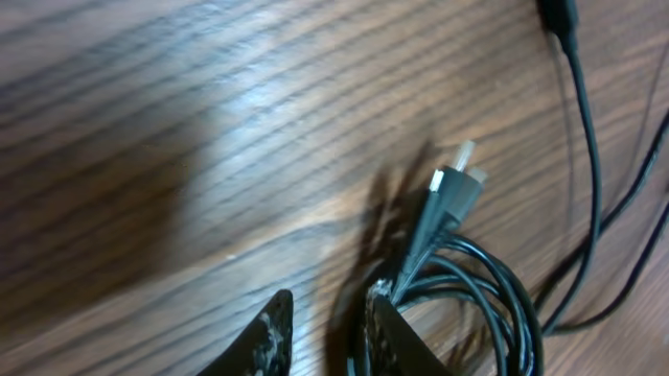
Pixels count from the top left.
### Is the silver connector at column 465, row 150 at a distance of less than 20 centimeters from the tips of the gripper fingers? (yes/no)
yes

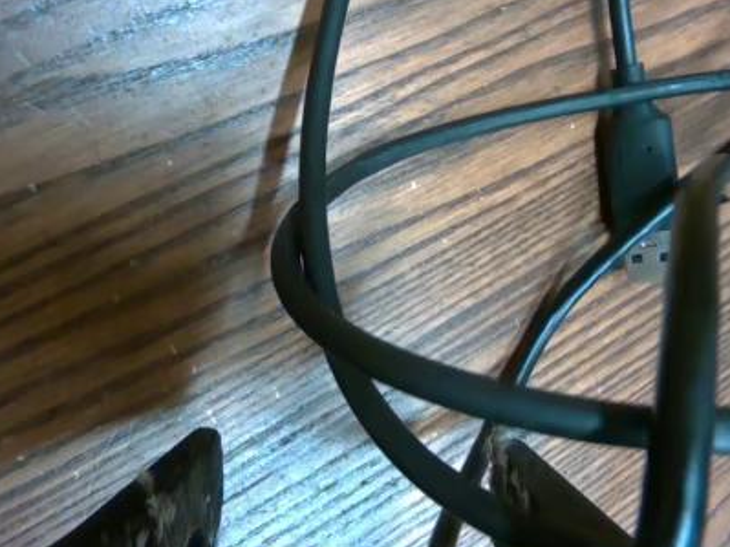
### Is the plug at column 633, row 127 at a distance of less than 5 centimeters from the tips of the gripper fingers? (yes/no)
no

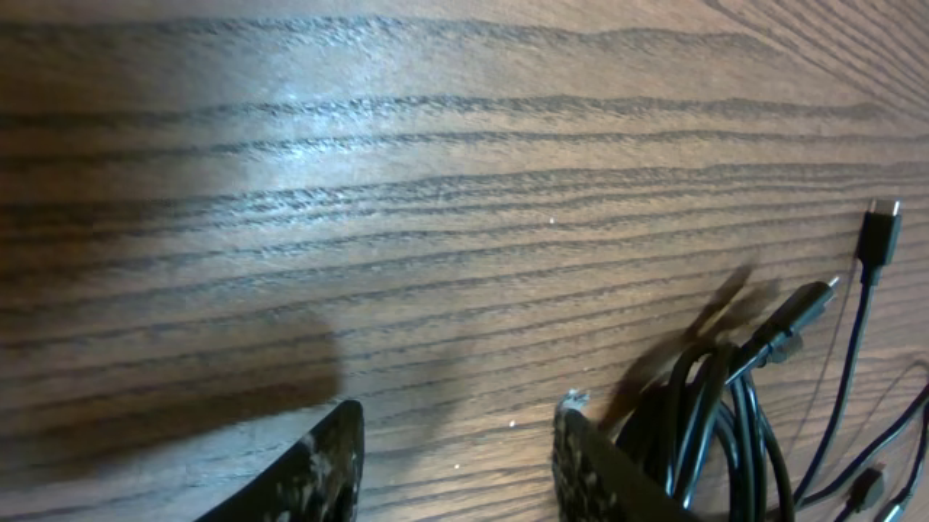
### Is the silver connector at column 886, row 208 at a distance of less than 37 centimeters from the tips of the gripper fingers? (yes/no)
yes

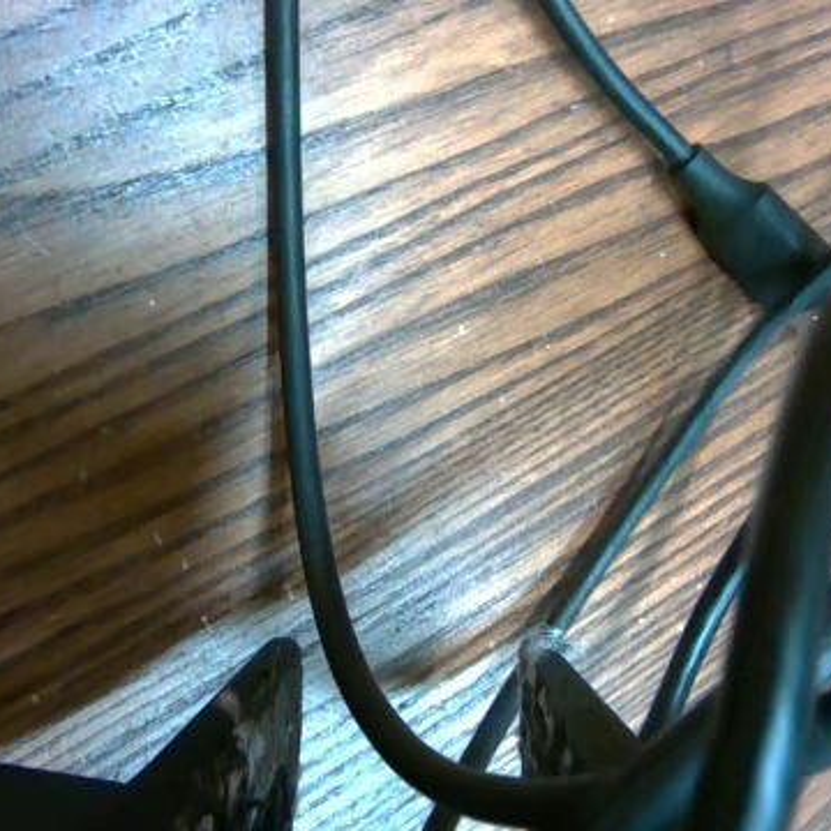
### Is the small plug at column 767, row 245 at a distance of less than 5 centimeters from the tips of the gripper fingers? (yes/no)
no

